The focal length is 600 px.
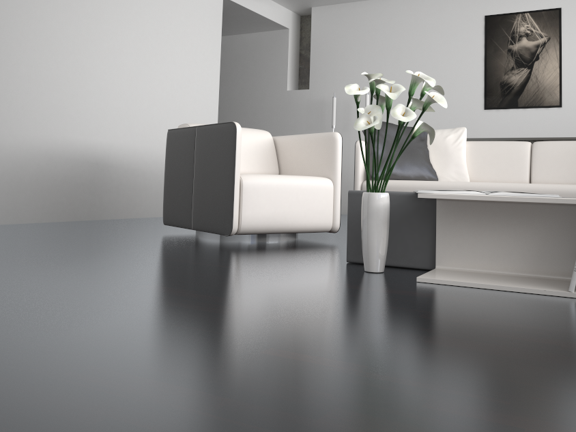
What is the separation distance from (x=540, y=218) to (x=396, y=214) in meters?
0.57

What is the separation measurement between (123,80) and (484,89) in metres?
3.64

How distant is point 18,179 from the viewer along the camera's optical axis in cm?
418

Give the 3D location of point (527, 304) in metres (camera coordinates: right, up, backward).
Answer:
(0.72, -0.26, -1.84)

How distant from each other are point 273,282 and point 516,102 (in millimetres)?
4756

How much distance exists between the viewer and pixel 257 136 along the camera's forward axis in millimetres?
4007

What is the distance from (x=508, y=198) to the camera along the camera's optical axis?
203 cm

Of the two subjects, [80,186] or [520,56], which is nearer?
[80,186]

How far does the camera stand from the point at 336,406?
3.16ft

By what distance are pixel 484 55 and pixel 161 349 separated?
572 centimetres

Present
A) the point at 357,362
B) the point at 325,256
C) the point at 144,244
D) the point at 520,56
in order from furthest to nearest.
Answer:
1. the point at 520,56
2. the point at 144,244
3. the point at 325,256
4. the point at 357,362

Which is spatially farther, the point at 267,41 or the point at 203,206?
the point at 267,41

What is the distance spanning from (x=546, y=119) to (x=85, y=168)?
4344mm

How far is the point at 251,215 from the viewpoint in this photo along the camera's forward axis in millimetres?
3262

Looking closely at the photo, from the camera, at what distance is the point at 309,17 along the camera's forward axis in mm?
7428

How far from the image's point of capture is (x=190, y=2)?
5596 millimetres

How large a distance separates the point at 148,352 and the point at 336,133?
2569mm

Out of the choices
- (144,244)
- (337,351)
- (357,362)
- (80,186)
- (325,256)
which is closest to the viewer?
(357,362)

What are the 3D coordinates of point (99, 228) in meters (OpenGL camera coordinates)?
(-1.23, -0.08, -4.02)

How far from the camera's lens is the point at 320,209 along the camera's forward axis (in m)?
3.54

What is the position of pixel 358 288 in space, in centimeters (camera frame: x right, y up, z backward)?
(23, -23, -202)

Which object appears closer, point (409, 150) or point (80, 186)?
point (409, 150)

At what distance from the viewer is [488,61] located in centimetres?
609
